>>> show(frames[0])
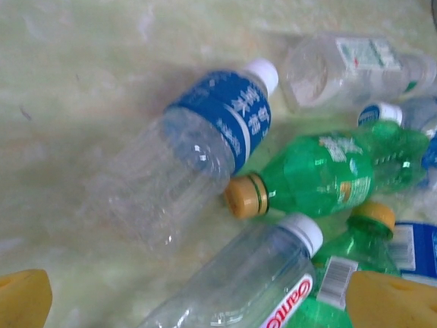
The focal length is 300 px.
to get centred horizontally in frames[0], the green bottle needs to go left.
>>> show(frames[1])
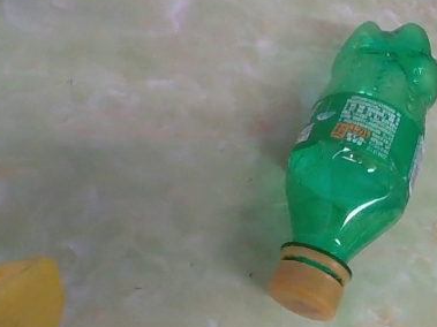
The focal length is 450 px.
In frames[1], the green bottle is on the right.
